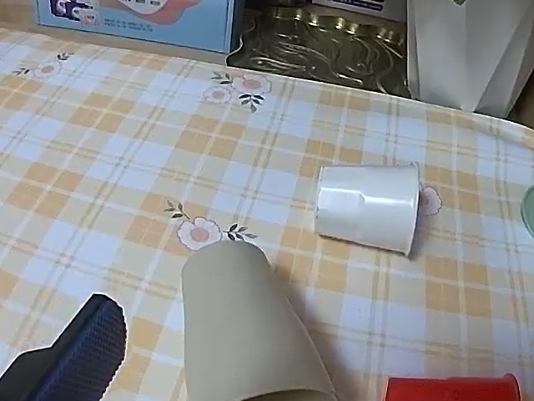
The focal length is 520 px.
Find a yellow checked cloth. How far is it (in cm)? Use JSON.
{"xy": [32, 175], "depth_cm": 35.3}
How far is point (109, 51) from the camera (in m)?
0.503
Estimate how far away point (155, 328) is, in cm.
28.1
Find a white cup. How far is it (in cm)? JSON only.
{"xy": [366, 205], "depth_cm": 32.9}
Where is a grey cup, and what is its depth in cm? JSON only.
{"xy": [259, 386], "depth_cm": 19.9}
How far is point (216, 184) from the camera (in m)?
0.383
